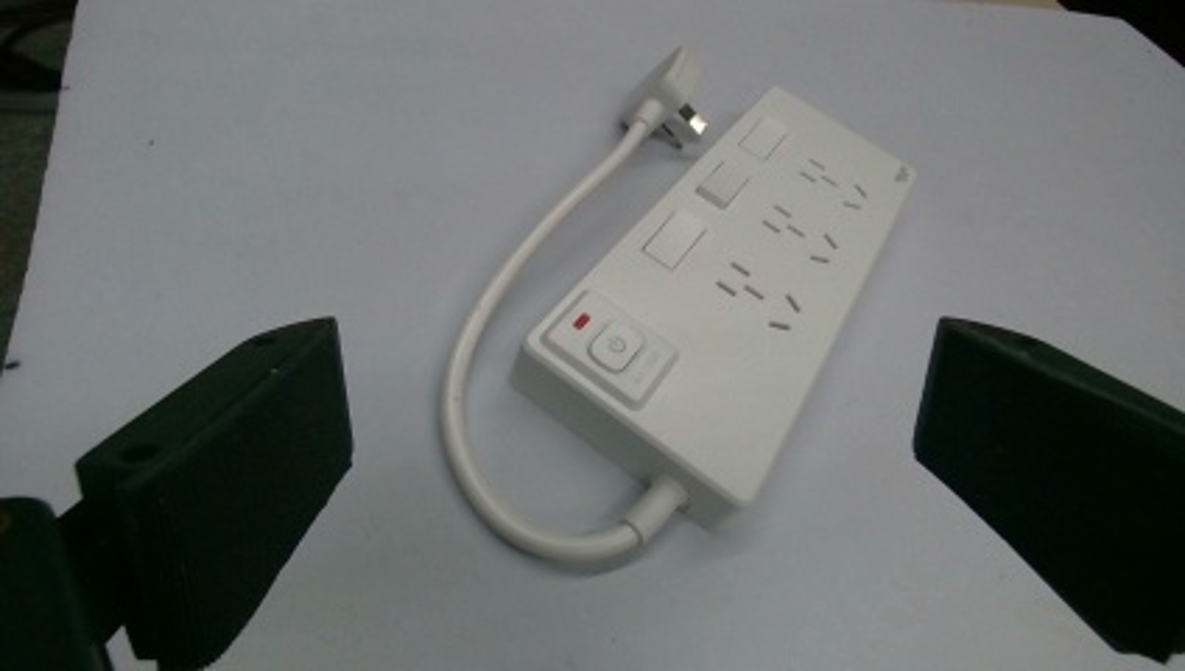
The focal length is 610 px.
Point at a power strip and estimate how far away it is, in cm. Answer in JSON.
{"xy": [672, 356], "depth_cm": 19.8}
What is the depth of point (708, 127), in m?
0.316
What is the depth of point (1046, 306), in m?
0.302
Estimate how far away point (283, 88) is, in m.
0.257
